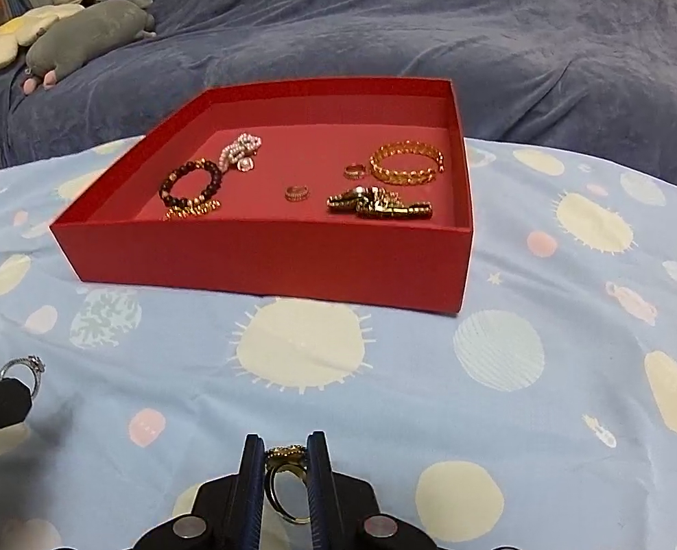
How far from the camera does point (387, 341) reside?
7.68 inches

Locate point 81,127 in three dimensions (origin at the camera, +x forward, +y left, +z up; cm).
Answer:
(86.4, 61.5, 39.4)

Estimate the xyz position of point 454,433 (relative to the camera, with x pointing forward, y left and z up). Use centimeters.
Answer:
(15.8, -4.8, -6.2)

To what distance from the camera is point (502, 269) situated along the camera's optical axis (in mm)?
228

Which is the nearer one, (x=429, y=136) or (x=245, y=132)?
(x=429, y=136)

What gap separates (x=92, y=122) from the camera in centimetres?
85.6

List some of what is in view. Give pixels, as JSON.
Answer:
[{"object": "gold ring", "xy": [287, 486]}]

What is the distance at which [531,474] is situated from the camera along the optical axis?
0.141m

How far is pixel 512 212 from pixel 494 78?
1.779ft

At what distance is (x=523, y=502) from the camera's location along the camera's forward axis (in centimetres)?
13.3

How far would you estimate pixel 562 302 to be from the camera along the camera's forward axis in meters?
0.207

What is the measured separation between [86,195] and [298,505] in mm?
237

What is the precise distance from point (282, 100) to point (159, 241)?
0.234 metres

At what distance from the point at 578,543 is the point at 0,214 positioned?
1.762 ft

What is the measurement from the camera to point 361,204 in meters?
0.262

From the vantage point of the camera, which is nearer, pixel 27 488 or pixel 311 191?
pixel 27 488

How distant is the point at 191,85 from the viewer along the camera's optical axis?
0.794 m

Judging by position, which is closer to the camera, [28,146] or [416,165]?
[416,165]
